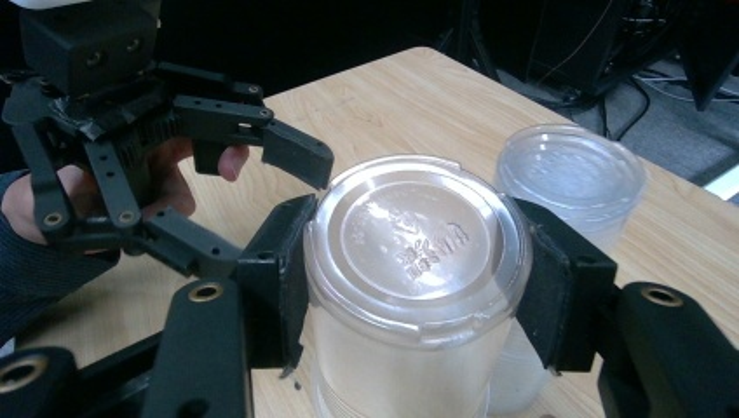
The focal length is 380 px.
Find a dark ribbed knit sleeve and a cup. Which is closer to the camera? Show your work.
Dark ribbed knit sleeve: pixel (44, 274), depth ≈ 23.7 cm
Cup: pixel (419, 244), depth ≈ 7.8 cm
Comparison: 7.8 < 23.7
Answer: cup
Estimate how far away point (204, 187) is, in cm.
41.8
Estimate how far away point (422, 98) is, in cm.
52.7
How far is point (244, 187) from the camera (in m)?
0.414
